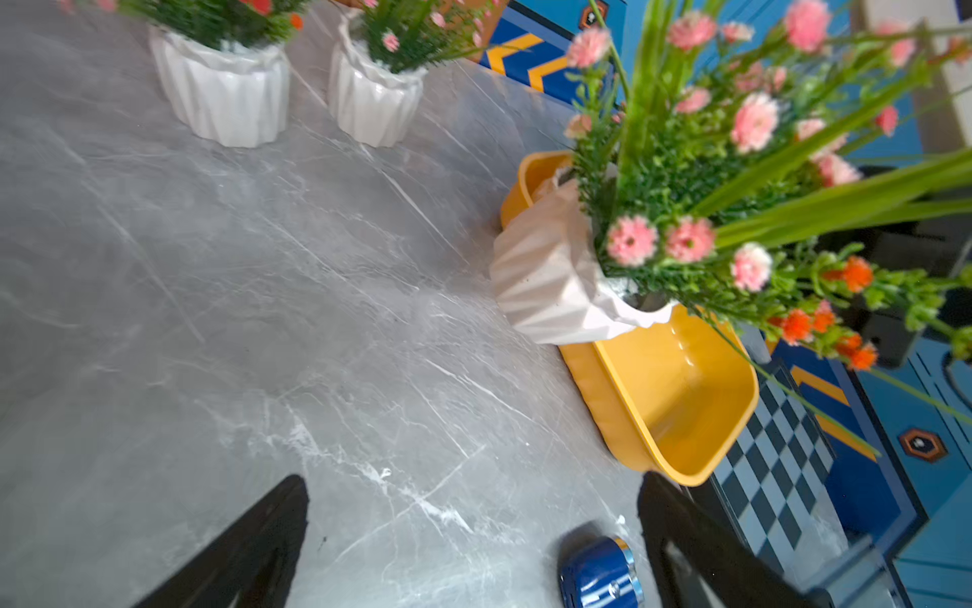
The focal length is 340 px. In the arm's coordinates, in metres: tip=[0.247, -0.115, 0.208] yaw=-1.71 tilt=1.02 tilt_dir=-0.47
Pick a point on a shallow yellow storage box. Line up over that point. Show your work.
Shallow yellow storage box: pixel (670, 389)
Going straight down, the gripper lands at: (350, 486)
Error right in the picture ≈ 0.392 m
Error up in the picture ≈ 0.106 m
Picture right, in the arm's axes = (cos(yaw), sin(yaw)) = (cos(-1.71), sin(-1.71)) = (-0.139, -0.990)
Picture up, in the arm's axes = (-sin(yaw), cos(yaw)) = (0.990, -0.139)
Move = error right × picture right + error up × picture up = 0.392 × (-0.139, -0.990) + 0.106 × (0.990, -0.139) = (0.050, -0.403) m
Target = tip + move = (0.247, -0.115) + (0.050, -0.403) = (0.297, -0.518) m
Distance to move = √(0.050² + (-0.403)²) = 0.406 m
Lined up before moving (within 0.02 m)? 0.406 ≥ 0.02, so no
